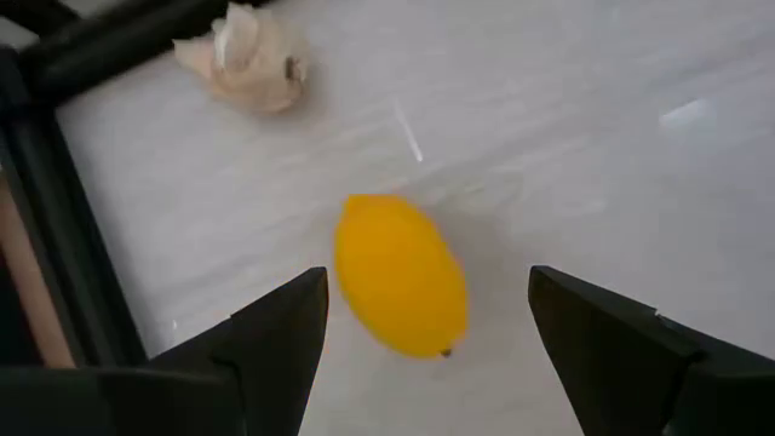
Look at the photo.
Question: What is the position of the garlic bulb relative to the gripper's fingertip point, as x, y, z in meters with camera axes x right, y forward, z up?
Answer: (-0.064, 0.039, 0.081)

